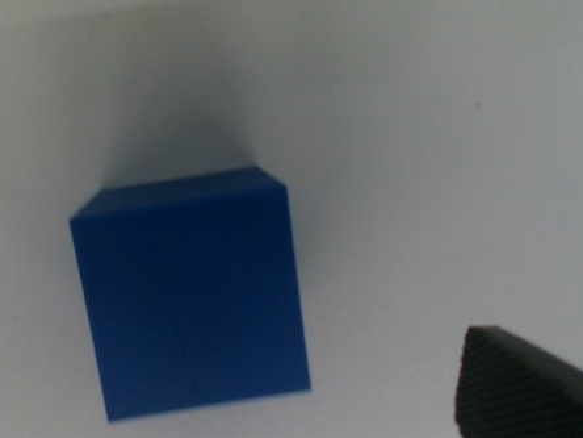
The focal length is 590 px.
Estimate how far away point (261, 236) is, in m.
0.14
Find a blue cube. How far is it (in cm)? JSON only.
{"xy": [193, 303], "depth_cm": 13.7}
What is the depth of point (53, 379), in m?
0.19
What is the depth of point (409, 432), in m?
0.20
